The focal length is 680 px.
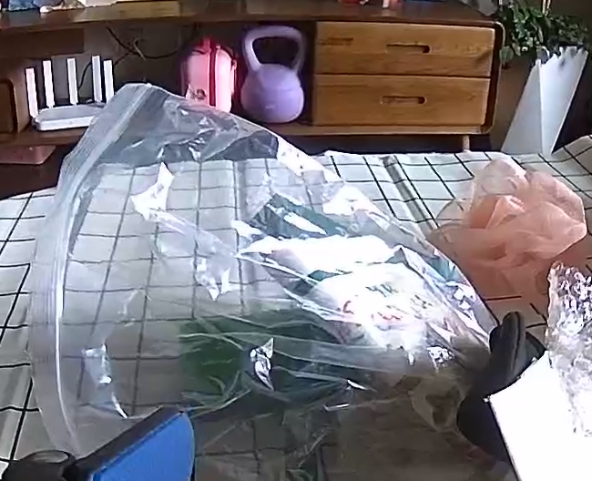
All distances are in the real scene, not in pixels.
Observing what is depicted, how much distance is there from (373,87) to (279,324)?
151.6 cm

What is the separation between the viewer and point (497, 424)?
0.900ft

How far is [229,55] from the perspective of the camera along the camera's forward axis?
5.769ft

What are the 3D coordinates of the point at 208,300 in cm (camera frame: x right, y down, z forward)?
(-4.2, 2.8, 32.1)

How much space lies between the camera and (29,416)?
0.399 metres

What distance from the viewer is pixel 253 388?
0.312 meters

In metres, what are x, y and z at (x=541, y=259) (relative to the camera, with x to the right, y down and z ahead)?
(0.178, 0.014, 0.475)

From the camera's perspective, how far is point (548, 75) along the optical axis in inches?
69.52

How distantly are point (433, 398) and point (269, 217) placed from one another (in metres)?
0.120

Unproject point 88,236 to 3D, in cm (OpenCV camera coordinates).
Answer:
(-9.5, -0.2, 30.2)

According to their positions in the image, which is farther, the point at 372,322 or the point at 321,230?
the point at 321,230

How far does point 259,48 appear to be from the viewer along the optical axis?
177.9cm

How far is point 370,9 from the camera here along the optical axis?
174.9 centimetres

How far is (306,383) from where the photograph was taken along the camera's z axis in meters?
0.316

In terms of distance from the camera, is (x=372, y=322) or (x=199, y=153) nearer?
(x=199, y=153)

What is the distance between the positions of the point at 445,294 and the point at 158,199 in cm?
18.2

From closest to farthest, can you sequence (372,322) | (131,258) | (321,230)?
(131,258) < (372,322) < (321,230)

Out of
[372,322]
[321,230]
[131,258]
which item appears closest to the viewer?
[131,258]

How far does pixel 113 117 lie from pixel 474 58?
5.343 feet

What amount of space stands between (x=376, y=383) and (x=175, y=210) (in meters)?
0.124

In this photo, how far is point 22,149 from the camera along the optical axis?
1.895m

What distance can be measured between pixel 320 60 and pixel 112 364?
1.512m
